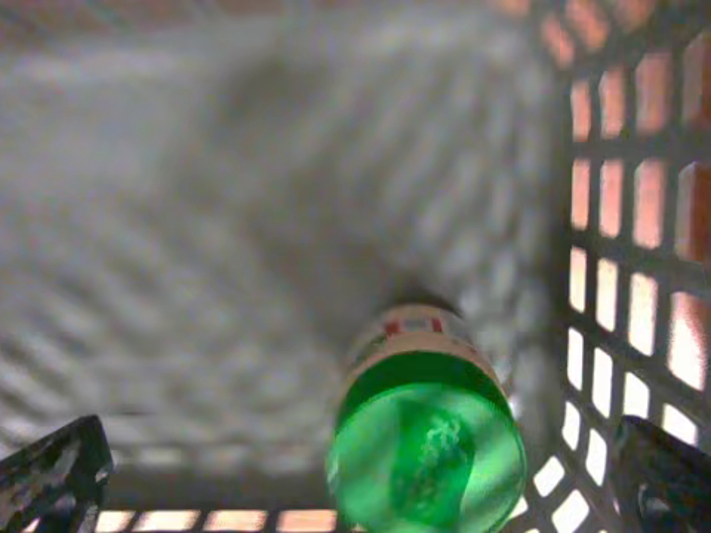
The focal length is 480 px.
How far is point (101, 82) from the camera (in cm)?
21.8
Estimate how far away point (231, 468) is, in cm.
26.2
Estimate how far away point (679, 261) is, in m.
0.137
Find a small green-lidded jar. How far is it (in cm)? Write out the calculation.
Location: (427, 473)
Opposite edges: (336, 418), (513, 418)
Span in pixels = 513 - 336 = 177 px
True span ≈ 5.7 cm
Depth = focal length * true span / span in pixels = 480 * 5.7 / 177 = 15.5 cm
